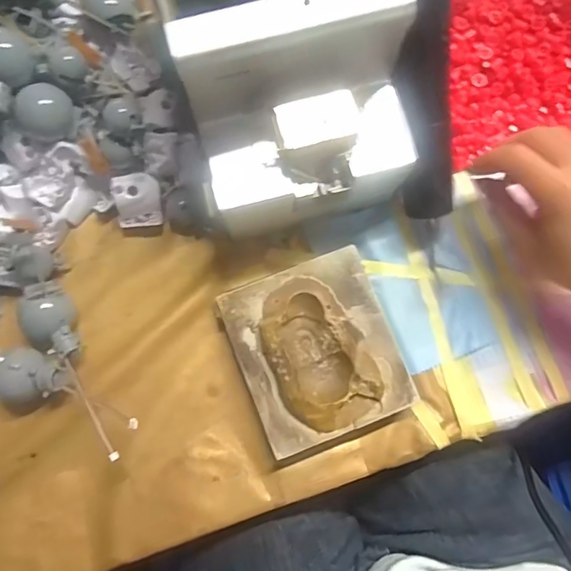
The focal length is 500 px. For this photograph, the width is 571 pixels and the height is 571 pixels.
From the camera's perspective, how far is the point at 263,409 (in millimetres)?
328

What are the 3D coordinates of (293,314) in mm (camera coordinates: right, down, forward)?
(5, 19, 331)

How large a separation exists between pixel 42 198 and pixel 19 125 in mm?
49

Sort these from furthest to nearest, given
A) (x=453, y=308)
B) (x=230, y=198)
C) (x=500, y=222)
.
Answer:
1. (x=453, y=308)
2. (x=500, y=222)
3. (x=230, y=198)

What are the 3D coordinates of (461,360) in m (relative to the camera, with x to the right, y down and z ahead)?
(0.126, 0.053, 0.354)

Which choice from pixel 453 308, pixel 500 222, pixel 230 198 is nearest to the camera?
pixel 230 198

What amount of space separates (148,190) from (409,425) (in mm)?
247

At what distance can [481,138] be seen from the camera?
375mm

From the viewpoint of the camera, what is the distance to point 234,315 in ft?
1.11

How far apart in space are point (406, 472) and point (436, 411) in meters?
0.07

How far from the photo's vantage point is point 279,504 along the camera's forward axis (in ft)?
1.12

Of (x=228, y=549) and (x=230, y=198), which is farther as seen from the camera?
(x=228, y=549)

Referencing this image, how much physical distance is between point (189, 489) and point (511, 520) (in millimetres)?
250

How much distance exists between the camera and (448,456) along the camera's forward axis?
1.270 feet

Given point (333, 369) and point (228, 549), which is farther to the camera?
point (228, 549)

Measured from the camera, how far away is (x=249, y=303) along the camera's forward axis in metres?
0.34

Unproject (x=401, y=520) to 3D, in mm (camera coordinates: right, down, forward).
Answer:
(93, 189, 400)

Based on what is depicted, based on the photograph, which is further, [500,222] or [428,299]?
[428,299]

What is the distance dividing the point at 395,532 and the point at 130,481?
21.7cm

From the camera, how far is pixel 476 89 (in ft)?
1.25

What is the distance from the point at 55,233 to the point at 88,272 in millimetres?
36

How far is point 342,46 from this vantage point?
0.27 meters

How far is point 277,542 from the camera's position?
37.1cm
